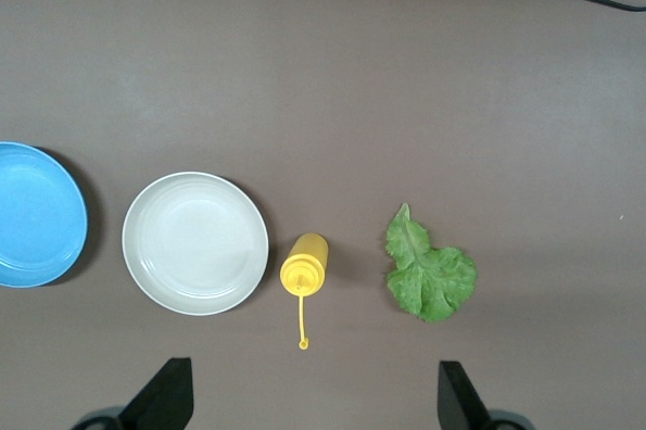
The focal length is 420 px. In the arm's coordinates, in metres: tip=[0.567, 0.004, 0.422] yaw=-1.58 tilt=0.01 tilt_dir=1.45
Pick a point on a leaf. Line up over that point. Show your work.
Leaf: pixel (431, 275)
Going straight down, the gripper lands at: (340, 226)
Offset right in the image ≈ 0.127 m
Offset up in the image ≈ -0.069 m
Image right, in the arm's axes = (cos(yaw), sin(yaw)) = (cos(-1.58), sin(-1.58)) = (-0.009, -1.000)
Image up, in the arm's axes = (-sin(yaw), cos(yaw)) = (1.000, -0.009)
Move = offset right × image right + offset up × image up = 0.127 × (-0.009, -1.000) + (-0.069) × (1.000, -0.009) = (-0.070, -0.126) m
Target = tip + move = (0.567, 0.004) + (-0.070, -0.126) = (0.497, -0.122) m
Length of the move = √((-0.070)² + (-0.126)²) = 0.144 m
Lined up before moving (within 0.02 m)? 0.144 ≥ 0.02, so no
